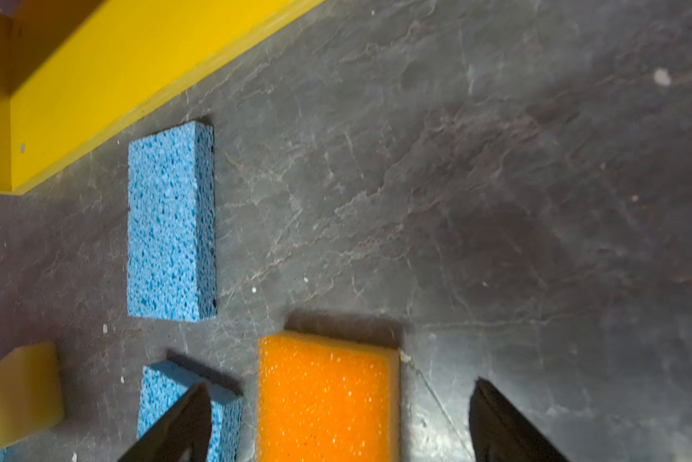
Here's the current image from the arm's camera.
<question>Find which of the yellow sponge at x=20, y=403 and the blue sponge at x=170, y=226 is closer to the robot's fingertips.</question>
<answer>The blue sponge</answer>
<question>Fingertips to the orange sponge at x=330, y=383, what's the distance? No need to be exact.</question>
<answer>58 millimeters</answer>
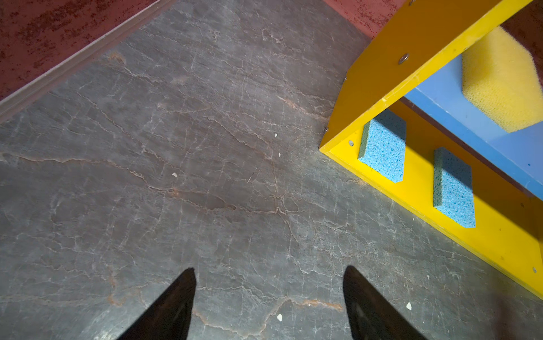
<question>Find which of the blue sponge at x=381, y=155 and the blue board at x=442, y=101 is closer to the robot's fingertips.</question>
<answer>The blue board</answer>
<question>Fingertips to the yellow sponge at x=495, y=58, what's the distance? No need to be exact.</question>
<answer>285 millimeters</answer>
